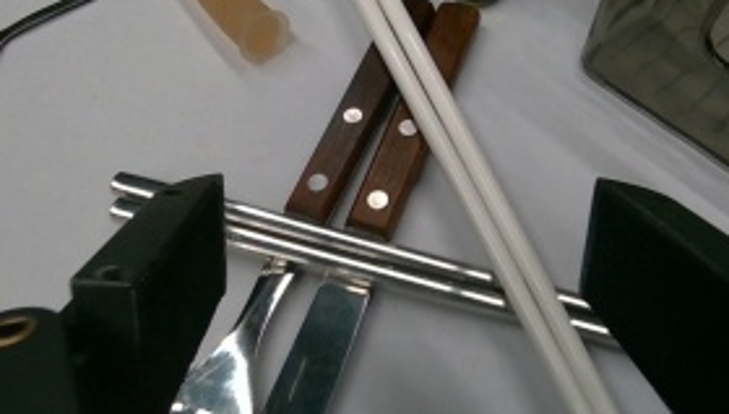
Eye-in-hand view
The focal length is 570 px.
Between the spot at pixel (204, 311) and the steel chopsticks at (344, 248), the lens is nearest to the spot at pixel (204, 311).
Measured point to point, the spot at pixel (102, 69) and the steel chopsticks at (344, 248) are 12.4 cm apart.
The distance separating the spot at pixel (501, 108) and the spot at pixel (389, 238) is roughly 6.4 cm.
